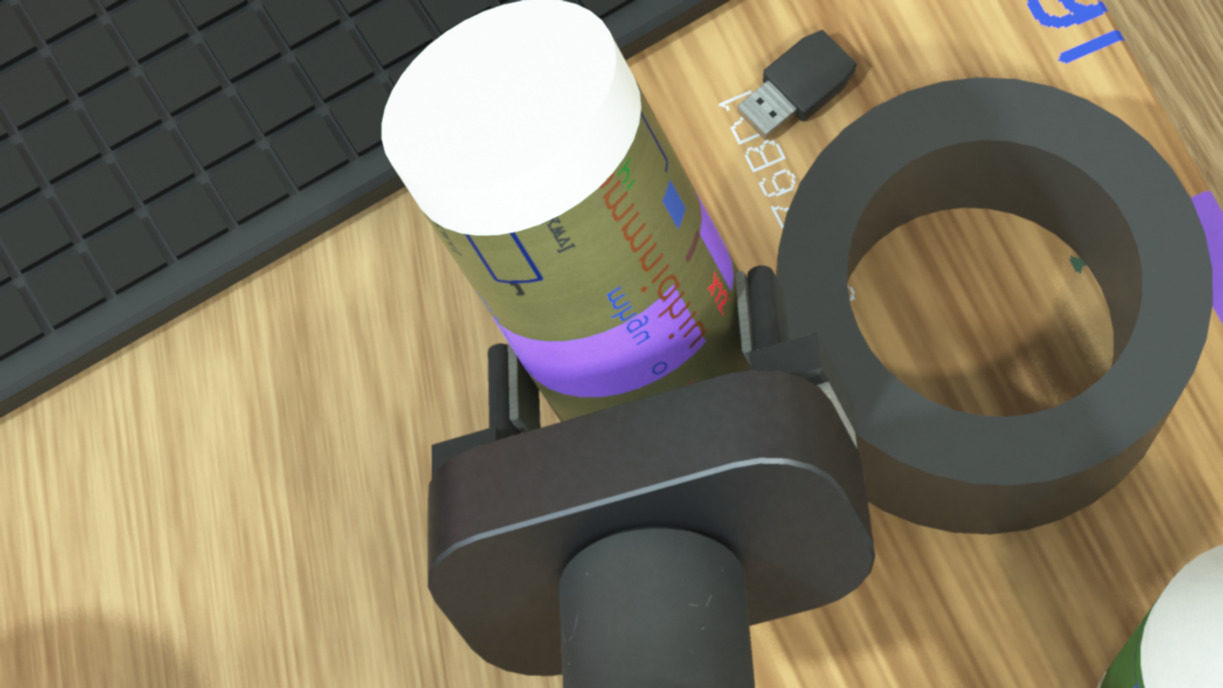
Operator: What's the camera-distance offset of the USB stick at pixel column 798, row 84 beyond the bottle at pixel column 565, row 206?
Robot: approx. 7.2 inches
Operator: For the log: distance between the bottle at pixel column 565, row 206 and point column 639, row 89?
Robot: approx. 1.4 inches
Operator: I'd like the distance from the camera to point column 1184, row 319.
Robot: approx. 27.7 inches
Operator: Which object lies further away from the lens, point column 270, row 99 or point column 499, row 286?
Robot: point column 270, row 99
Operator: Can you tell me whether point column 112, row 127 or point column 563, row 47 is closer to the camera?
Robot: point column 563, row 47
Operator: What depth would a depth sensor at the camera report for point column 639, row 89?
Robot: approx. 23.8 inches
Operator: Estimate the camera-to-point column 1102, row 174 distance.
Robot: approx. 28.2 inches
